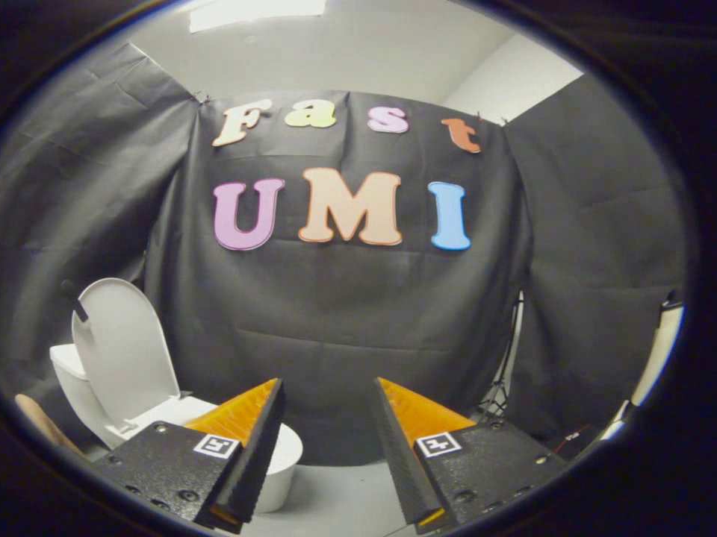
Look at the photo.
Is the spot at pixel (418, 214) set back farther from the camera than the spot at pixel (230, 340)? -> Yes
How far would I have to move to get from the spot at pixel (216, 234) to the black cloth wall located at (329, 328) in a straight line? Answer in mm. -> About 493mm
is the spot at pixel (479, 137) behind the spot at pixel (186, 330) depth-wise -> Yes
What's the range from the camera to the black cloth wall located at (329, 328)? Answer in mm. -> About 669mm
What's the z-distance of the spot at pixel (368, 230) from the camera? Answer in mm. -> About 714mm
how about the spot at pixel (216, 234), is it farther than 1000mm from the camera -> No
